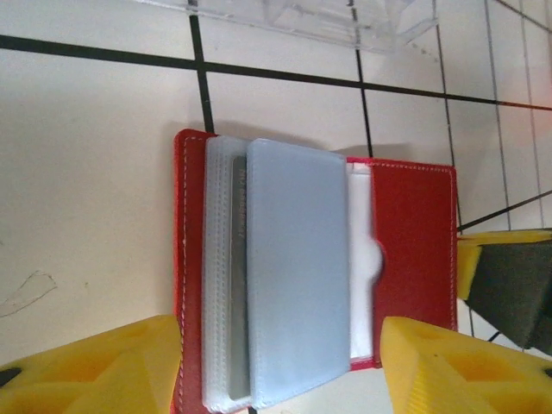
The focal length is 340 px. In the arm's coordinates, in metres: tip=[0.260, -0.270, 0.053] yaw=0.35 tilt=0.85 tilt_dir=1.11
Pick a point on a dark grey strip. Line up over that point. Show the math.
Dark grey strip: at (238, 301)
Spot straight below the gripper: (222, 314)
Offset right in the image ≈ 0.006 m
Offset up in the image ≈ 0.004 m
Image right, in the arm's axes = (cos(yaw), sin(yaw)) = (cos(0.35), sin(0.35)) = (0.939, 0.343)
Image up, in the arm's axes = (-sin(yaw), cos(yaw)) = (-0.343, 0.939)
Move = offset right × image right + offset up × image up = 0.006 × (0.939, 0.343) + 0.004 × (-0.343, 0.939) = (0.004, 0.006) m
New position = tip + move = (0.260, -0.270) + (0.004, 0.006) = (0.264, -0.264) m
Distance to move = √(0.004² + 0.006²) = 0.007 m
Lined up already (within 0.02 m)? 0.007 < 0.02, so yes
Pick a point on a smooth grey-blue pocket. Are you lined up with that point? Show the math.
Smooth grey-blue pocket: at (297, 276)
Spot straight below the gripper: (222, 314)
Offset right in the image ≈ 0.031 m
Offset up in the image ≈ 0.011 m
Image right, in the arm's axes = (cos(yaw), sin(yaw)) = (cos(0.35), sin(0.35)) = (0.939, 0.343)
Image up, in the arm's axes = (-sin(yaw), cos(yaw)) = (-0.343, 0.939)
Move = offset right × image right + offset up × image up = 0.031 × (0.939, 0.343) + 0.011 × (-0.343, 0.939) = (0.025, 0.021) m
New position = tip + move = (0.260, -0.270) + (0.025, 0.021) = (0.285, -0.249) m
Distance to move = √(0.025² + 0.021²) = 0.033 m
Lined up (within 0.02 m)? 0.033 ≥ 0.02, so no
